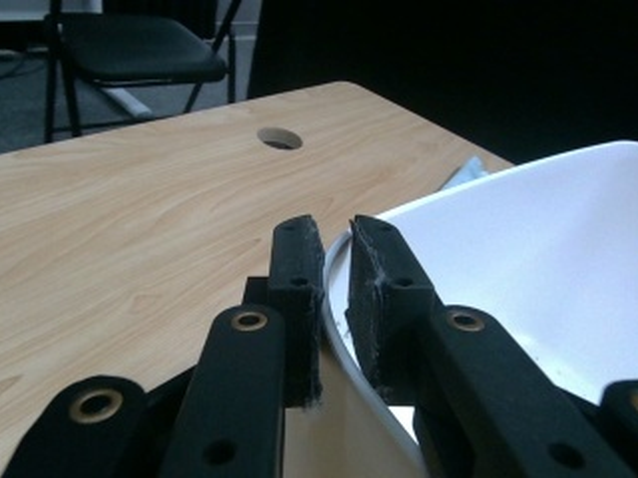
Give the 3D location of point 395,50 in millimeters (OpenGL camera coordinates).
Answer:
(183, 452, -1050)

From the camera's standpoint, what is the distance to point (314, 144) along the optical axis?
1.554ft

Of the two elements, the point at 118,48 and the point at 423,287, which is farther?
the point at 118,48

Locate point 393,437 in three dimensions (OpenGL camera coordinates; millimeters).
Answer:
(12, -33, -73)

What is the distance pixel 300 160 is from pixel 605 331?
0.291 m

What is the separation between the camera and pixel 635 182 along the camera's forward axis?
24.1 centimetres

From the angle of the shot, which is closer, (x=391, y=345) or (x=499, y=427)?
(x=499, y=427)

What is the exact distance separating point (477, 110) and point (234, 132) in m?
0.684

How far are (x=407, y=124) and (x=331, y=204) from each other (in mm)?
257

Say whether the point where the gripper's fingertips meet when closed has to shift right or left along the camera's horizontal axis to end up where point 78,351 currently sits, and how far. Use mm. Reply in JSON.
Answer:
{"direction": "left", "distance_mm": 130}

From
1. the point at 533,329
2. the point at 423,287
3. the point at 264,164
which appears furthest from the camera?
the point at 264,164

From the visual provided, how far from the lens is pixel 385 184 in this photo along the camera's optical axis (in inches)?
17.57

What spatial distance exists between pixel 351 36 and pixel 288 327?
118.1 cm

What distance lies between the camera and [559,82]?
0.836 metres

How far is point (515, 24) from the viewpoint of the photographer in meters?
0.864

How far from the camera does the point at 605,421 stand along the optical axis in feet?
0.185

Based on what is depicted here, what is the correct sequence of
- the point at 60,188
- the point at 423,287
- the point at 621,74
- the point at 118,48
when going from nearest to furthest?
1. the point at 423,287
2. the point at 60,188
3. the point at 621,74
4. the point at 118,48

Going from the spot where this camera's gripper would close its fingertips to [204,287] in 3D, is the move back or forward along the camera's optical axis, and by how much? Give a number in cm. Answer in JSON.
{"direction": "forward", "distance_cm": 16.4}

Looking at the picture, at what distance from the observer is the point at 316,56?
1224 millimetres

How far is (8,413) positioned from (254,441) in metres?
0.204

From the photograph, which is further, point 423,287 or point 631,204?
point 631,204

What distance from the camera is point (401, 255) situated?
0.288 feet

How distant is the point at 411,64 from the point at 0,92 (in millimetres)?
1451

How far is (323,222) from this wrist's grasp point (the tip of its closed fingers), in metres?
0.255

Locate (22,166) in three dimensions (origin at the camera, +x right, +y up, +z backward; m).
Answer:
(-0.231, 0.057, -0.322)

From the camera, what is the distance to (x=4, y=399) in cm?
19.3

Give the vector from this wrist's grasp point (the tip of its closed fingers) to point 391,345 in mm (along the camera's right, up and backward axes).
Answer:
(11, -11, 36)
